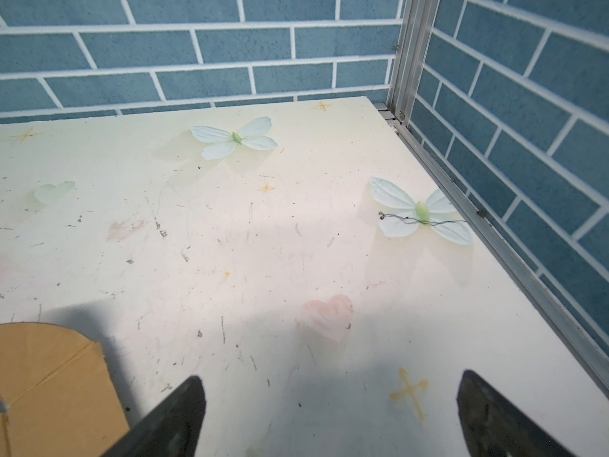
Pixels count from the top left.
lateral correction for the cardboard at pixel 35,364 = left
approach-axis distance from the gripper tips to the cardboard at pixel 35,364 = 4 cm
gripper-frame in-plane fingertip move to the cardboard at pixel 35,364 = left by 17 cm, down by 4 cm
